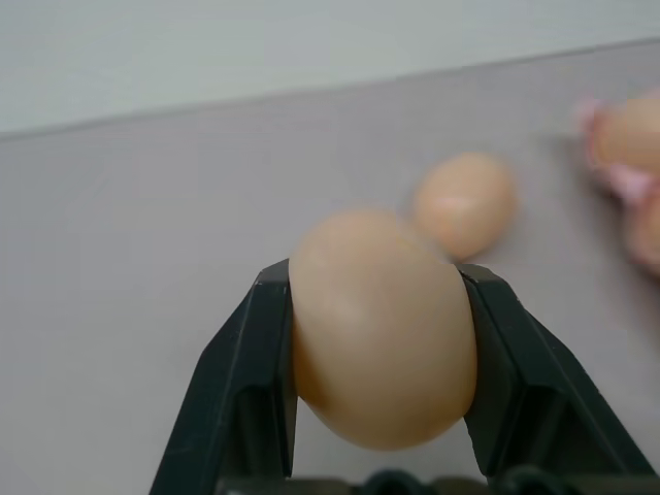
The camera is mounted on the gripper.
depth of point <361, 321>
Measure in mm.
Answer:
68 millimetres
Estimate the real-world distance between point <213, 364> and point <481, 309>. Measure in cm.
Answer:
4.7 centimetres
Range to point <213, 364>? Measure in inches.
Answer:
2.5 inches
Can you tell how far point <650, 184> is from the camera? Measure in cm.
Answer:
16.1 centimetres
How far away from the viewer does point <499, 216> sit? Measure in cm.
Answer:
16.4 centimetres
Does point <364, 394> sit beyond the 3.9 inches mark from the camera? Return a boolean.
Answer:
false
